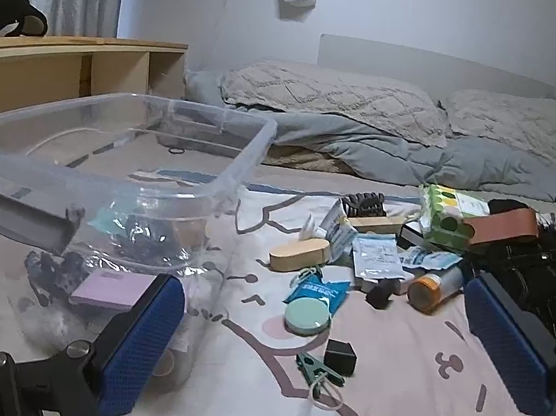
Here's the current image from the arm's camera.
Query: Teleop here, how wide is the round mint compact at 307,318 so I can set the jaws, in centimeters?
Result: Close to 5.2 centimeters.
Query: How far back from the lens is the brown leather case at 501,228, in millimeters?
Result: Looks like 407 millimeters.
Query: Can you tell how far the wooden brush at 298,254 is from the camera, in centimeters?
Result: Maybe 46.1 centimeters.
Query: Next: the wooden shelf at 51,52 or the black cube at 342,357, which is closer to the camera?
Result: The black cube, by the look of it.
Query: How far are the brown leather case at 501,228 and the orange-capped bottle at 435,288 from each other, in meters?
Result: About 0.128 meters apart.
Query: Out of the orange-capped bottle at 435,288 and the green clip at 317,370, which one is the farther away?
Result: That's the orange-capped bottle.
